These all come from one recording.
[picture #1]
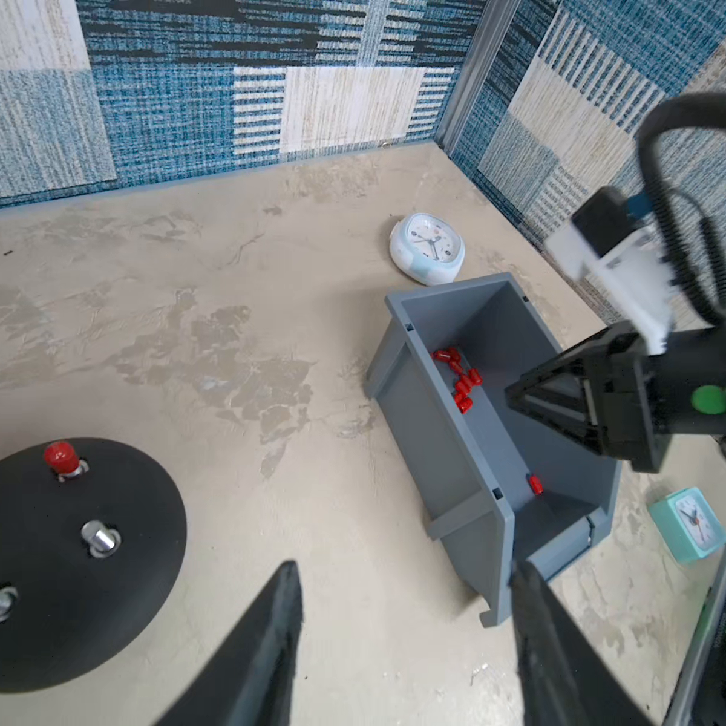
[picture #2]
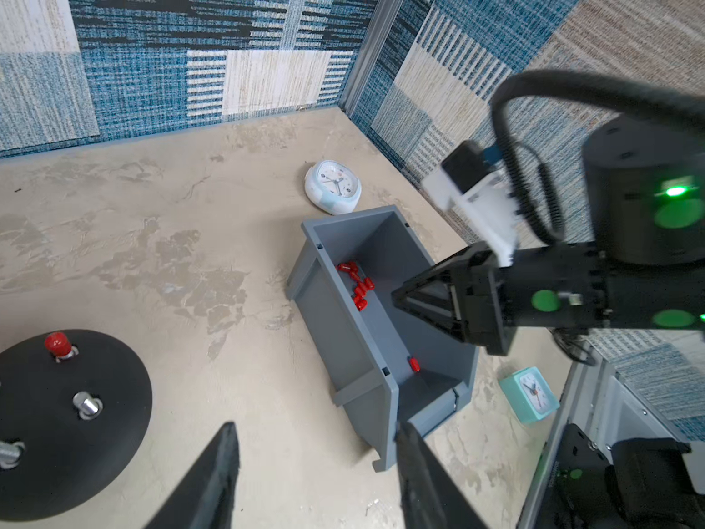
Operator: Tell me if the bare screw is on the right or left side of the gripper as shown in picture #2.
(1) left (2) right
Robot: (1)
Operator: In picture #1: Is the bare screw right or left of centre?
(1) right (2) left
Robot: (2)
